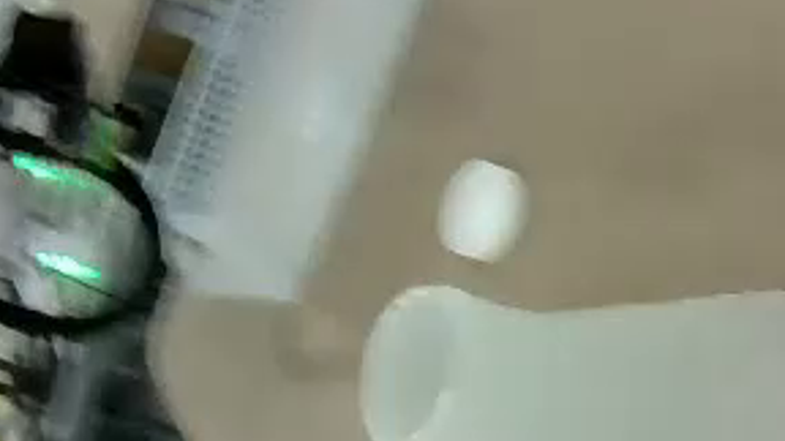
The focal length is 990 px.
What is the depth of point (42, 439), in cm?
175.6
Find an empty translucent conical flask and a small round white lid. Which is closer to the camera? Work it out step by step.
Empty translucent conical flask: at (633, 396), depth ≈ 26.7 cm
Small round white lid: at (478, 210), depth ≈ 53.0 cm
Comparison: 26.7 < 53.0
Closer: empty translucent conical flask
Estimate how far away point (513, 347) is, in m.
0.247
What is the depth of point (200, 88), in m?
0.779
